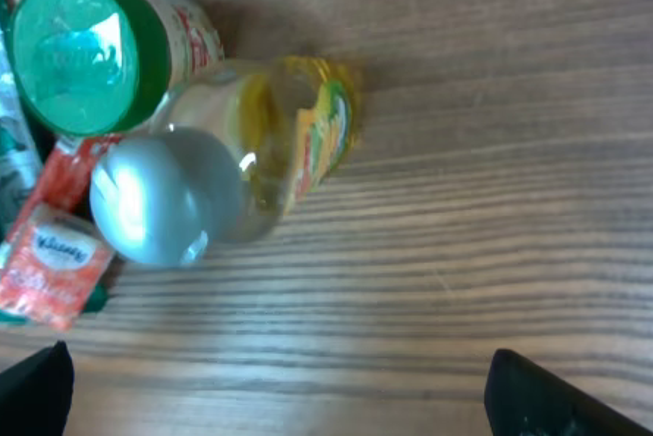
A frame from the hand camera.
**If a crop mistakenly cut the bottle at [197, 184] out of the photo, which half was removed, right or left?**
left

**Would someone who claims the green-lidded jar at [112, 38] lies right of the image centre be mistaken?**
yes

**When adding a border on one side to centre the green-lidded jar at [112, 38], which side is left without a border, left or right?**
right

